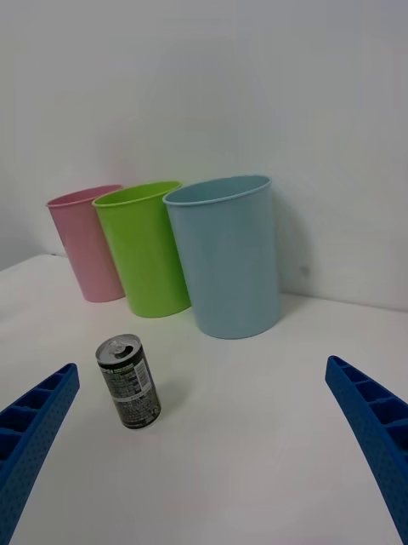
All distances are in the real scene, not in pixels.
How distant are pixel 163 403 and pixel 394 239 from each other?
396mm

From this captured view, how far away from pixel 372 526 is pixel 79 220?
0.62 meters

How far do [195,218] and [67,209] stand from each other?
0.32m

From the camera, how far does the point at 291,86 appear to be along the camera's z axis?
467 mm

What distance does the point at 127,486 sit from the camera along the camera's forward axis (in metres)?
0.34

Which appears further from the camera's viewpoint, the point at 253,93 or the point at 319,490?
the point at 253,93

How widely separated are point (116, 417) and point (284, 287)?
1.200 ft

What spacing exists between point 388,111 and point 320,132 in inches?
3.41

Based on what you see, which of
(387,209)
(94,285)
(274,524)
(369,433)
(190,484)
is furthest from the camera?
(94,285)

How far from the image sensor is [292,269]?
597 millimetres

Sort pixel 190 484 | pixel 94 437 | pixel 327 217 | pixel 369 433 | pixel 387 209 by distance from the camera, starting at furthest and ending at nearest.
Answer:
pixel 327 217 → pixel 387 209 → pixel 94 437 → pixel 190 484 → pixel 369 433

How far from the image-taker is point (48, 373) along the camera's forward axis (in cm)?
53.5

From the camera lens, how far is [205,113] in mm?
561

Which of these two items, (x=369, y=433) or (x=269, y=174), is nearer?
(x=369, y=433)

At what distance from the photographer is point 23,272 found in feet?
3.40

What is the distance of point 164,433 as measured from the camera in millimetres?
388

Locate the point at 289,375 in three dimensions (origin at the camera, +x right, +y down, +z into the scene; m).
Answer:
(0.116, 0.131, 0.436)

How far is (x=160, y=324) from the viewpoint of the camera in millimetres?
611

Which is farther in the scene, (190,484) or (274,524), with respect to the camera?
(190,484)

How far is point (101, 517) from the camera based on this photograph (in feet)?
1.03

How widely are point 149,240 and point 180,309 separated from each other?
0.15 metres

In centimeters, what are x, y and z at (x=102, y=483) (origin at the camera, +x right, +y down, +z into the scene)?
(-10.2, 21.7, 34.4)

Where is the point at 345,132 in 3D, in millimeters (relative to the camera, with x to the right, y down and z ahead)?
(199, -195, 454)
